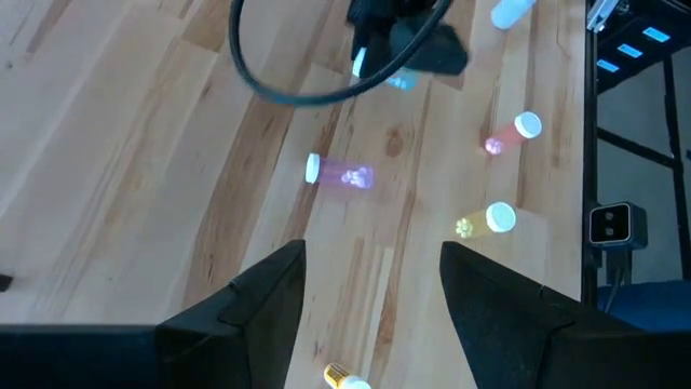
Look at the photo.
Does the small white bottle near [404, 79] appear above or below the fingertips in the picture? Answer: Above
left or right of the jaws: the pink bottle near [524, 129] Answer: Right
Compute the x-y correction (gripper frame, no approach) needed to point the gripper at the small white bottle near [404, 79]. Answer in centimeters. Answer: Right: 5 cm / up: 5 cm
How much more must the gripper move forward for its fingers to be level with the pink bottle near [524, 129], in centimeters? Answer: About 26 cm
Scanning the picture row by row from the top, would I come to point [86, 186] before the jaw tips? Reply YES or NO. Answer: YES
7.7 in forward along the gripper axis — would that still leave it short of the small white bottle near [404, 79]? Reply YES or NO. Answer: YES
